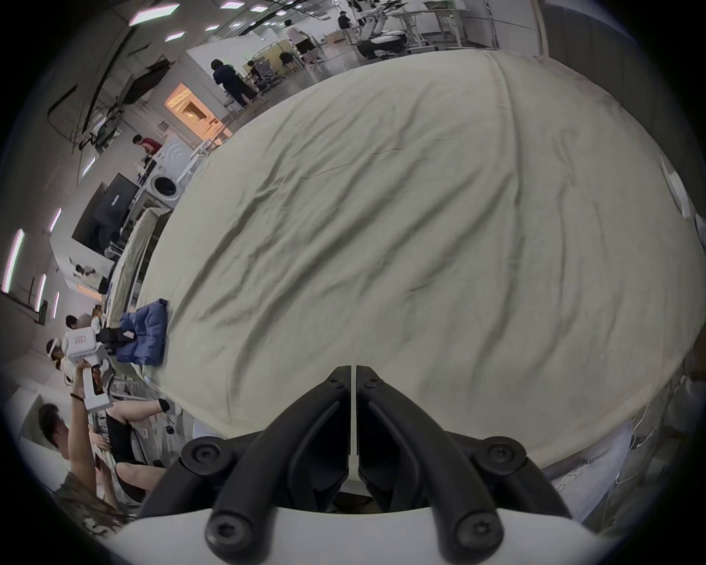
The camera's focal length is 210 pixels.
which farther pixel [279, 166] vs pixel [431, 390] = Pixel [279, 166]
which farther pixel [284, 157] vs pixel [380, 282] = Pixel [284, 157]
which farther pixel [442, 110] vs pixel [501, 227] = Pixel [442, 110]
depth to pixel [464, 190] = 0.188 m
